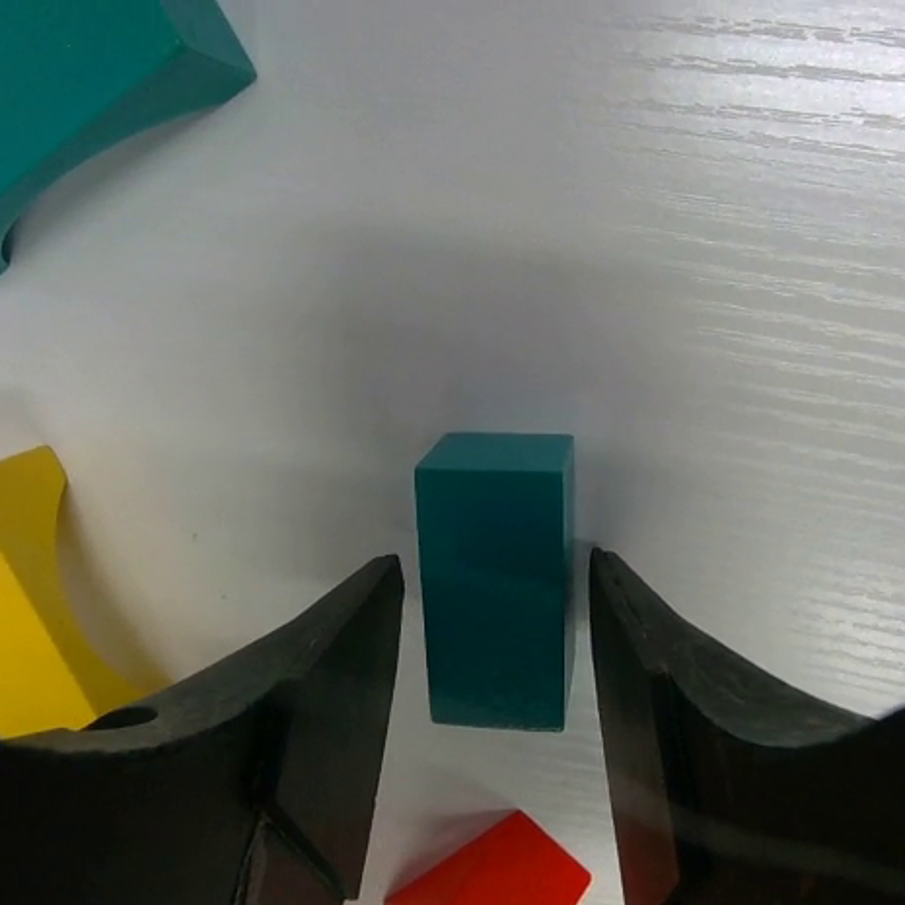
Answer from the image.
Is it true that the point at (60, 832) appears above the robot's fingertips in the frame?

No.

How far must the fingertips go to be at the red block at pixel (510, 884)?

7.5 centimeters.

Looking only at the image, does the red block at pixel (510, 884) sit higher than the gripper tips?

No.

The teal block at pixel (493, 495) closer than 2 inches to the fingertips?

Yes.

